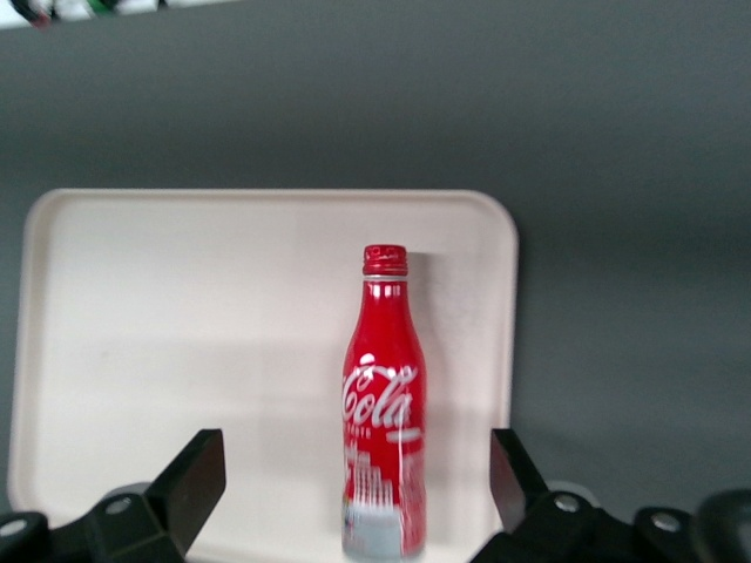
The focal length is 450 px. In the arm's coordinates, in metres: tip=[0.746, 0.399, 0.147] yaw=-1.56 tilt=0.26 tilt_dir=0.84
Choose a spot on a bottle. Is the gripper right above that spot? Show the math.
Bottle: at (384, 400)
Spot straight below the gripper: (405, 377)
Offset right in the picture ≈ -0.013 m
Offset up in the picture ≈ -0.013 m
Picture right, in the arm's axes = (cos(yaw), sin(yaw)) = (cos(-1.56), sin(-1.56)) = (0.011, -1.000)
Picture up, in the arm's axes = (-sin(yaw), cos(yaw)) = (1.000, 0.011)
Move = offset right × picture right + offset up × picture up = -0.013 × (0.011, -1.000) + (-0.013) × (1.000, 0.011) = (-0.013, 0.013) m
Goal = tip + move = (0.746, 0.399) + (-0.013, 0.013) = (0.733, 0.412) m
Distance to move = √((-0.013)² + 0.013²) = 0.018 m
Lined up (within 0.02 m)? 0.018 < 0.02, so yes
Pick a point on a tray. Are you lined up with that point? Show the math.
Tray: at (177, 330)
Spot straight below the gripper: (405, 377)
Offset right in the picture ≈ -0.187 m
Offset up in the picture ≈ 0.027 m
Picture right, in the arm's axes = (cos(yaw), sin(yaw)) = (cos(-1.56), sin(-1.56)) = (0.011, -1.000)
Picture up, in the arm's axes = (-sin(yaw), cos(yaw)) = (1.000, 0.011)
Move = offset right × picture right + offset up × picture up = -0.187 × (0.011, -1.000) + 0.027 × (1.000, 0.011) = (0.025, 0.187) m
Goal = tip + move = (0.746, 0.399) + (0.025, 0.187) = (0.771, 0.586) m
Distance to move = √(0.025² + 0.187²) = 0.189 m
Lined up (within 0.02 m)? 0.189 ≥ 0.02, so no
